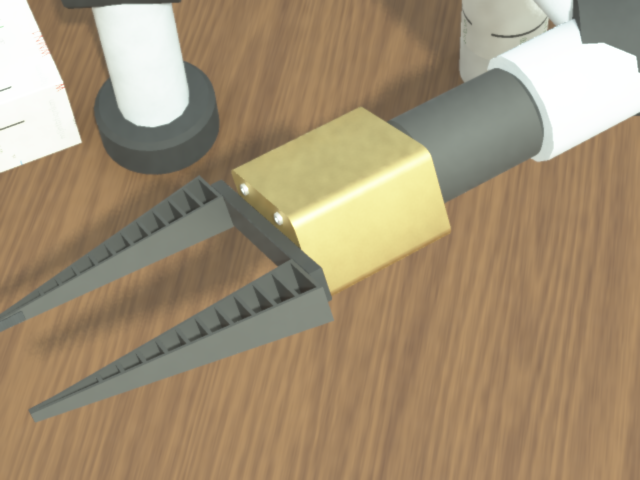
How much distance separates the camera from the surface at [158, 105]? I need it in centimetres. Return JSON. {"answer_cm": 93.4}
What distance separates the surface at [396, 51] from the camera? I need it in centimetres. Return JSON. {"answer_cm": 102.4}
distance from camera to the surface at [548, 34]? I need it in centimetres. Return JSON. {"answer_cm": 59.0}
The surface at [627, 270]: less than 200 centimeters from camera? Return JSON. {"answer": true}
